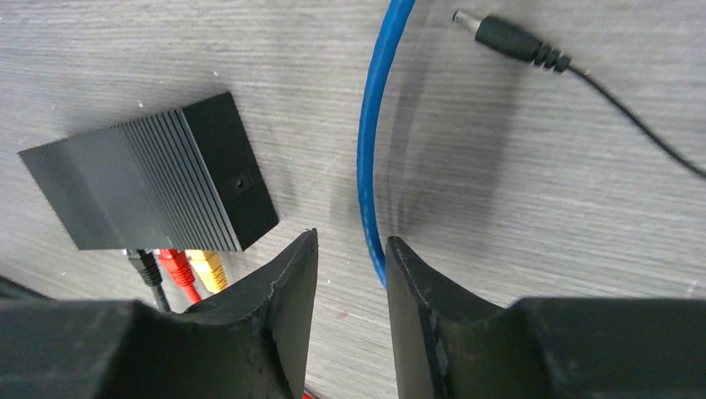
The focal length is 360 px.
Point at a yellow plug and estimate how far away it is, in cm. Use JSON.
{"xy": [206, 263], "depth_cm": 19.1}
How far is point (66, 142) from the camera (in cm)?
17.7
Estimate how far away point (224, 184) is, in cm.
15.2
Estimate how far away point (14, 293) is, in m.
0.380
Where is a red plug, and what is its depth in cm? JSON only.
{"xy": [172, 258], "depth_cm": 20.5}
